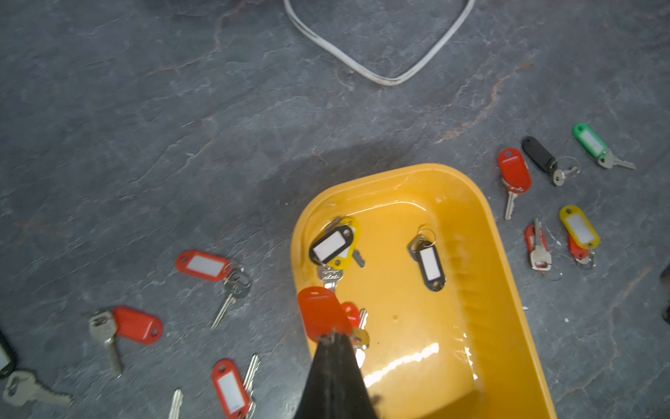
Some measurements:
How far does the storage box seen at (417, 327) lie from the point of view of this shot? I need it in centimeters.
23.5 centimeters
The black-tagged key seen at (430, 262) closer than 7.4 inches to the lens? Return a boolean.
false
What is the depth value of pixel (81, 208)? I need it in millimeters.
218 millimeters
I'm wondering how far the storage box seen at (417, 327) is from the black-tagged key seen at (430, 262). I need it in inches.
2.4 inches
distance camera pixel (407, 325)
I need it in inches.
9.2 inches
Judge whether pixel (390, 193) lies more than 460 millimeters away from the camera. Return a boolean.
false
